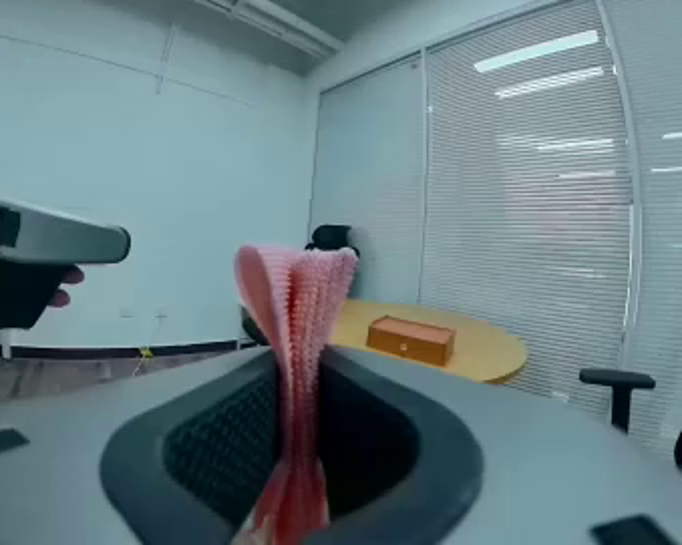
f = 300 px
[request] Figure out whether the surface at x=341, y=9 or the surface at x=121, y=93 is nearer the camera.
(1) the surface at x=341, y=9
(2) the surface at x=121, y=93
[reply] (2) the surface at x=121, y=93
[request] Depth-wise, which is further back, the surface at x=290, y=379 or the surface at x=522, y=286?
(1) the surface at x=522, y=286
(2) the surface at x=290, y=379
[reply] (1) the surface at x=522, y=286
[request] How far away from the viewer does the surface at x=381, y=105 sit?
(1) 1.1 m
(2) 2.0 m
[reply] (2) 2.0 m
